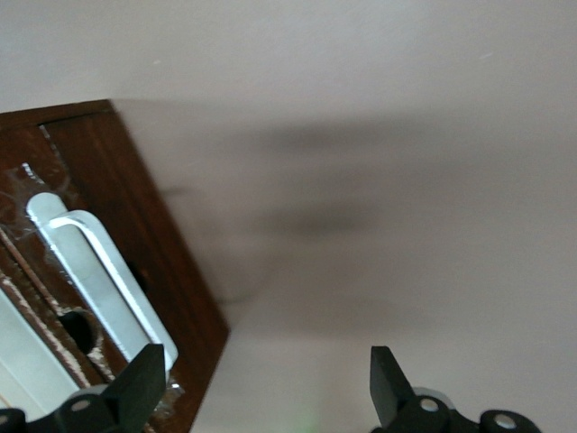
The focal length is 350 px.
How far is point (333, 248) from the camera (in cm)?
45.1
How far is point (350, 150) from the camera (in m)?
0.392
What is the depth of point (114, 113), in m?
0.404
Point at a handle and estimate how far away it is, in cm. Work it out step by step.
Location: (95, 267)
Edges: (84, 299), (129, 269)
Size in the image = sqrt((129 - 84)^2 + (299 - 269)^2) = 54 px
Real size ≈ 4.5 cm
Depth = focal length * real size / size in the image = 350 * 4.5 / 54 = 29.2 cm
